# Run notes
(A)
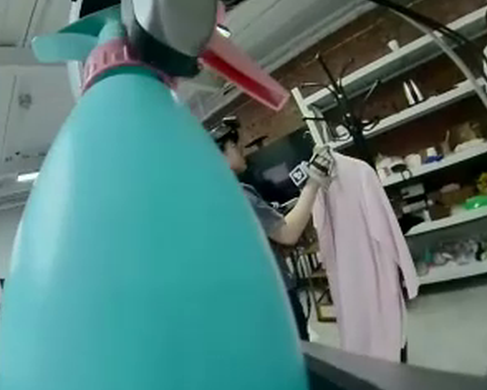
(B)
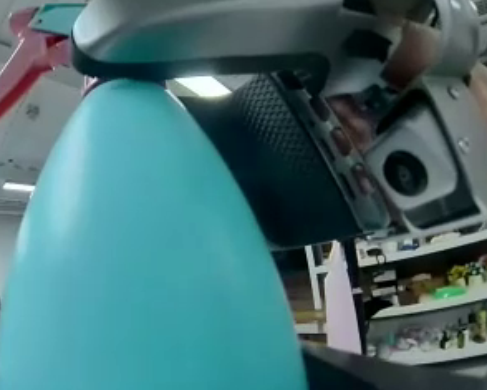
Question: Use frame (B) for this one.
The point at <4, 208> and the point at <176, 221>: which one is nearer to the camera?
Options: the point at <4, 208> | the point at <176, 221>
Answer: the point at <176, 221>

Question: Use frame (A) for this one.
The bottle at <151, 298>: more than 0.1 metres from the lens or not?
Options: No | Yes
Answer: No

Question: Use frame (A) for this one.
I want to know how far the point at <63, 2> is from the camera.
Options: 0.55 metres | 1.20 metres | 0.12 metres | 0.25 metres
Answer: 1.20 metres

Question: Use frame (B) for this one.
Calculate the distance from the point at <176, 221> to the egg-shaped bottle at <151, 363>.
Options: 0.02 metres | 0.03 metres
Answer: 0.03 metres

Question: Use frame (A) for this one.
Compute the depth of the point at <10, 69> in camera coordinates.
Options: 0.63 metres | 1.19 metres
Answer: 1.19 metres

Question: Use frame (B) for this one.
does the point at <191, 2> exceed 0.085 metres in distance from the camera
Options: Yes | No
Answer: No

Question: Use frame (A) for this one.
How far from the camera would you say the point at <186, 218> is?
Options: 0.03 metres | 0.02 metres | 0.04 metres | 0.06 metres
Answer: 0.06 metres

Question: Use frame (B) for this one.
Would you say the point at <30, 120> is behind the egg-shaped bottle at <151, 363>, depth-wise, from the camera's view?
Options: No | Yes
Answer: Yes

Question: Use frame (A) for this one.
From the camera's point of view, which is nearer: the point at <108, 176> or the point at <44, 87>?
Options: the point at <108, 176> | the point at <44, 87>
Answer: the point at <108, 176>

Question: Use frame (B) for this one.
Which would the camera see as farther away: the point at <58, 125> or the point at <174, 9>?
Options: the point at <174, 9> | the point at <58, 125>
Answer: the point at <58, 125>

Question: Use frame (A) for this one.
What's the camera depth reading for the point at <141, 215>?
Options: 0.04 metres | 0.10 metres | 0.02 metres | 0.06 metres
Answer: 0.06 metres

